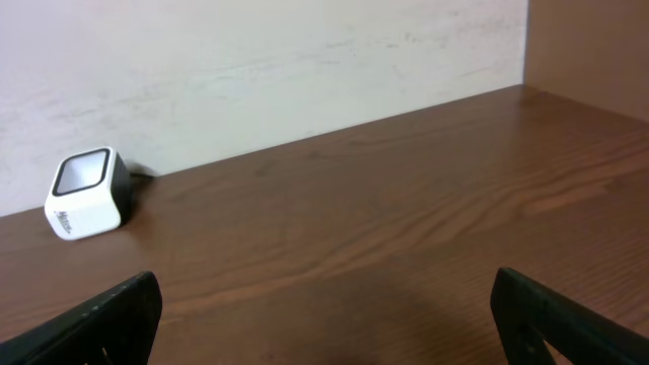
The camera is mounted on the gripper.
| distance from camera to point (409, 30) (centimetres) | 54.7 |
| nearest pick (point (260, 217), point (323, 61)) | point (260, 217) |
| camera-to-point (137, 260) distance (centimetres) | 39.4 |
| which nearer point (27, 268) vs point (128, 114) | point (27, 268) |
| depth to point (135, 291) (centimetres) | 8.2 |
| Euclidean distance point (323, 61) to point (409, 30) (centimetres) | 15.2 |
